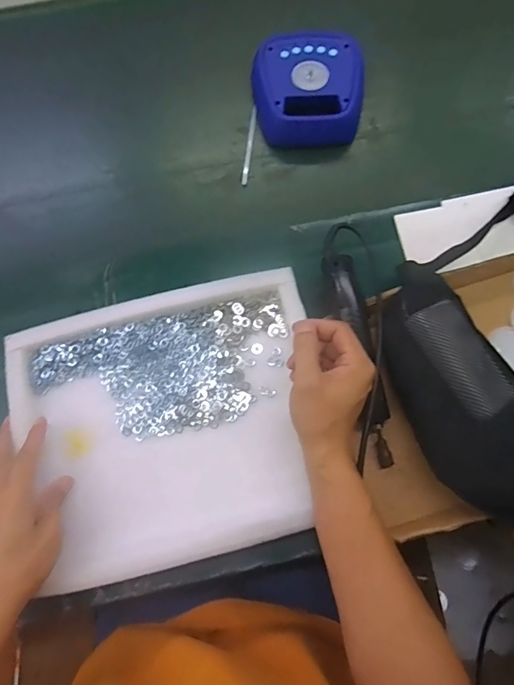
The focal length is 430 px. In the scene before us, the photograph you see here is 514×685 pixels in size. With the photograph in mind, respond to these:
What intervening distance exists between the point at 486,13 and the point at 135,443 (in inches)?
35.62

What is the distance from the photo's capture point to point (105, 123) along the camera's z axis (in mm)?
871

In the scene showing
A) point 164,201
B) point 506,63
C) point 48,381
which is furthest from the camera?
point 506,63

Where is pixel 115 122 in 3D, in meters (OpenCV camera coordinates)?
(-0.291, -0.451, 0.873)

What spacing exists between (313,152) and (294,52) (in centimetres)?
14.3

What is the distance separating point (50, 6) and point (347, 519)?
35.46 inches

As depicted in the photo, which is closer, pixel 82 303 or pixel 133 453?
pixel 133 453

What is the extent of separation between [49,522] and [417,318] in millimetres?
447

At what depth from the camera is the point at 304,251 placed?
1.807 feet

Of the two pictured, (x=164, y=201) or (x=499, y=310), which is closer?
(x=499, y=310)

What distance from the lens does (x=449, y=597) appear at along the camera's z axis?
1.003 m

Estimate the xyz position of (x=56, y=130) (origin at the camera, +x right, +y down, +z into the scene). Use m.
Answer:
(-0.411, -0.435, 0.873)

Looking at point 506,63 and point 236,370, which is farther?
point 506,63

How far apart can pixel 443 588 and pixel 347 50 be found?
113.2 cm

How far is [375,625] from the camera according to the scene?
37.1 cm

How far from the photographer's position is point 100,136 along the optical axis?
2.908 feet

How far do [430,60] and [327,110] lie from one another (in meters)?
0.370

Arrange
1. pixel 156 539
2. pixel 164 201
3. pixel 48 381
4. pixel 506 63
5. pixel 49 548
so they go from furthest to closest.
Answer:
pixel 506 63 → pixel 164 201 → pixel 48 381 → pixel 156 539 → pixel 49 548

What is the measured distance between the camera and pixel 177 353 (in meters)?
0.511

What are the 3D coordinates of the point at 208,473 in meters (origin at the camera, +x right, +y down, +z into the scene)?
(-0.054, 0.147, 0.477)

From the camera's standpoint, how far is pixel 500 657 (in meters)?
0.918

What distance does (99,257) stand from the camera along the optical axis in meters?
0.570

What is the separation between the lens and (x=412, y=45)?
0.795 m
